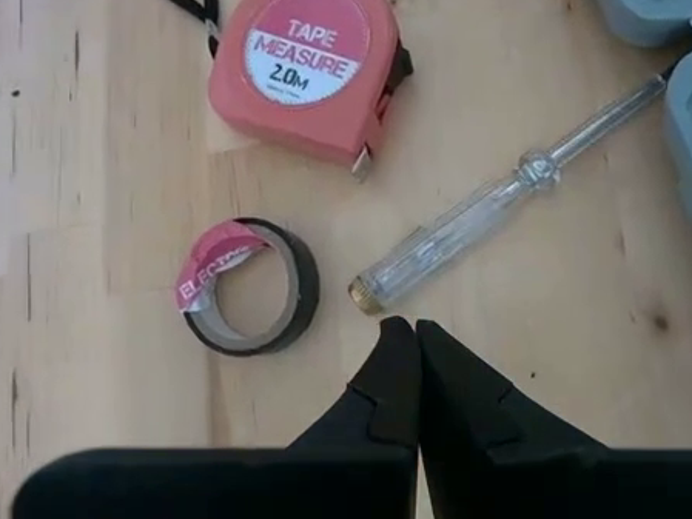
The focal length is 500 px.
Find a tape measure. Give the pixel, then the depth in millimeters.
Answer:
(305, 68), 154 millimeters

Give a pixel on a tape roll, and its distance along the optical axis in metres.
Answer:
(245, 288), 0.170 metres

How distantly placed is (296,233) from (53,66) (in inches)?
5.13

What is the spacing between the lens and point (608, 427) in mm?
134

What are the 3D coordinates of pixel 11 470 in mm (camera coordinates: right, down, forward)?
(-118, 75, 182)

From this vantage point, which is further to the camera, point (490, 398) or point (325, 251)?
point (325, 251)

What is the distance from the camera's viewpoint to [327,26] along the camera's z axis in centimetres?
15.5

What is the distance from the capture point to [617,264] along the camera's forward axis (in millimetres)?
140

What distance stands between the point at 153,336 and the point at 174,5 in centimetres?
12.7

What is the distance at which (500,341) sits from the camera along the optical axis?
0.146m

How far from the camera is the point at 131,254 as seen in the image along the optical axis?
184 mm

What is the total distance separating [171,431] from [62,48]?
0.160 meters

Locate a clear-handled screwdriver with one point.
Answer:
(493, 210)

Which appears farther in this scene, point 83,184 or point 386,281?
point 83,184

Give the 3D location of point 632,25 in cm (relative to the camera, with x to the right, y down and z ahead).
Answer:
(8.0, -6.6, 13.5)

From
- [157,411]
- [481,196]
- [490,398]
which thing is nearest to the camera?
[490,398]

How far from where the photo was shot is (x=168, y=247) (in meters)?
0.180

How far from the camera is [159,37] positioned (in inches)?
7.75

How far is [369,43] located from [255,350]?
0.099 metres

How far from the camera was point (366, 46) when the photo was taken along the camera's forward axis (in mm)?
151
